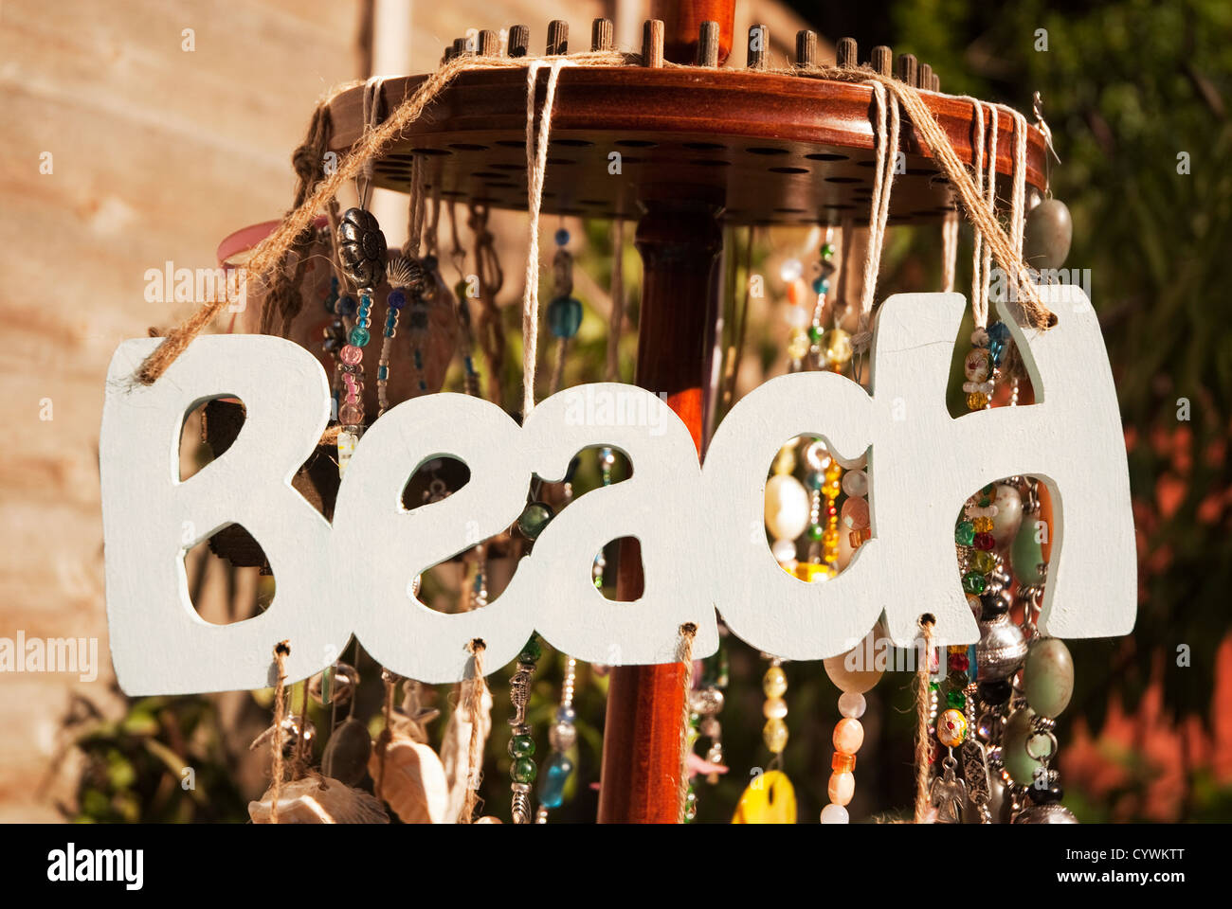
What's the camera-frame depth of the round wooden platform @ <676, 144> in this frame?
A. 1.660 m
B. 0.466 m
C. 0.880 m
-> B.
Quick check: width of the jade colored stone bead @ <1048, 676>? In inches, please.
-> 0.6 in.
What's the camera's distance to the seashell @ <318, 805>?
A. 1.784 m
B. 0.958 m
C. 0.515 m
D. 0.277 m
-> C.
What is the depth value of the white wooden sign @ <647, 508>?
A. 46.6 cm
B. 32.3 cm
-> A.
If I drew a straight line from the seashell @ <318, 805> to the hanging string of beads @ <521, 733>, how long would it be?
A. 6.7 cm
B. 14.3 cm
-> A.
